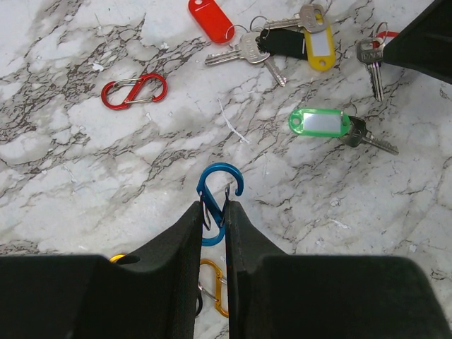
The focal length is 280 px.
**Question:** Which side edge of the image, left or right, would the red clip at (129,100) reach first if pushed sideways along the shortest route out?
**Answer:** Left.

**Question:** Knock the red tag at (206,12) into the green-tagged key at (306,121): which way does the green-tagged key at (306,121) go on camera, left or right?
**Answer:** Right.

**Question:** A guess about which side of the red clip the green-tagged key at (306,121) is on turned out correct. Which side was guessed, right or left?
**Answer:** Right.

